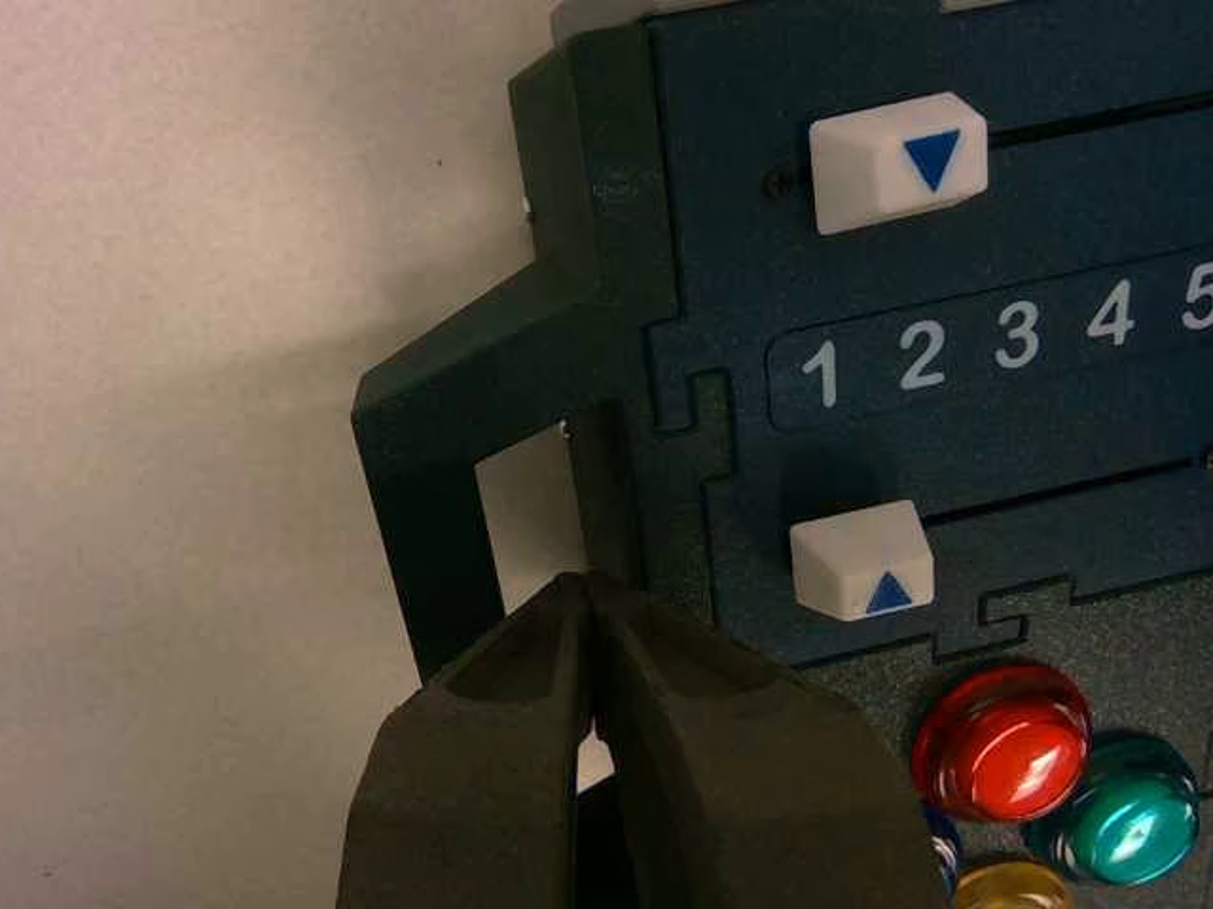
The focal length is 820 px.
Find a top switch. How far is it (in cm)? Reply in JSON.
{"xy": [897, 152], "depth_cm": 8.6}
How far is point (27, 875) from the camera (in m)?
0.173
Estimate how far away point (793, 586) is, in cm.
12.3
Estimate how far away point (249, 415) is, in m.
0.142
